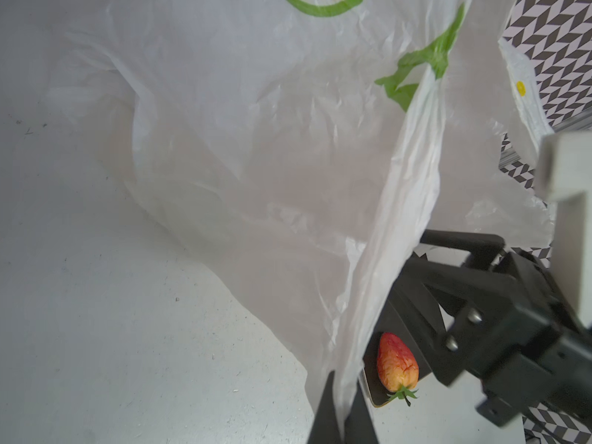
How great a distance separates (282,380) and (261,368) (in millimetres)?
30

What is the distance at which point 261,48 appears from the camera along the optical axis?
0.15 m

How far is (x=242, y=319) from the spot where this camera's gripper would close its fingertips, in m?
0.22

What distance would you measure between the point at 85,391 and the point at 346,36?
0.31 m

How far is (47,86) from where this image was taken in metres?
0.28

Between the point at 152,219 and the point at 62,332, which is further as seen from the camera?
the point at 152,219

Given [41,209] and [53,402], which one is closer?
[53,402]

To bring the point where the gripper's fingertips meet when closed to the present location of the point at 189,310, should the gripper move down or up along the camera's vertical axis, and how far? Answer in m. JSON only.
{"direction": "down", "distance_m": 0.032}

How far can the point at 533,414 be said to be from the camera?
547mm

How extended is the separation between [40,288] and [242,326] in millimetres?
171

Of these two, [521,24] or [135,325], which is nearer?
[135,325]

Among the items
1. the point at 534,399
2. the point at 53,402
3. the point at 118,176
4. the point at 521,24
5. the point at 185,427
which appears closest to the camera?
the point at 534,399

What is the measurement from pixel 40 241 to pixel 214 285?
143mm

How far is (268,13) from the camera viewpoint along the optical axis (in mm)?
149

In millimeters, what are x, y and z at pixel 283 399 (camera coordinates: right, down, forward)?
(-14, 198, 288)

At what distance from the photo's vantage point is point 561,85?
1.715 feet

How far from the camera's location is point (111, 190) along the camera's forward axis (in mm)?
276

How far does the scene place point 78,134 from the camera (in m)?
0.28

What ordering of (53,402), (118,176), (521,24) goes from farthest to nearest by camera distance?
1. (521,24)
2. (118,176)
3. (53,402)

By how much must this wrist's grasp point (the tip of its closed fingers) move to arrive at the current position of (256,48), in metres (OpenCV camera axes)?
(-0.033, -0.149, 0.063)

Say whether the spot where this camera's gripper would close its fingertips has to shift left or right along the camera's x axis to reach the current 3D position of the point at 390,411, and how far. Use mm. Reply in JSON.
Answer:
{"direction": "right", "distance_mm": 128}

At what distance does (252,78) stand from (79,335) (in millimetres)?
244

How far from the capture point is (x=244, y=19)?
0.15 meters

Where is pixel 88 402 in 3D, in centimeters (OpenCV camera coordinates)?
(-17.0, 14.0, 22.4)

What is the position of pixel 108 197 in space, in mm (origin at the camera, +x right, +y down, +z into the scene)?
(-180, -21, 274)

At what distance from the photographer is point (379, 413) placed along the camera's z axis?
1.092 ft

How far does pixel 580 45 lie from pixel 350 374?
76.8 cm
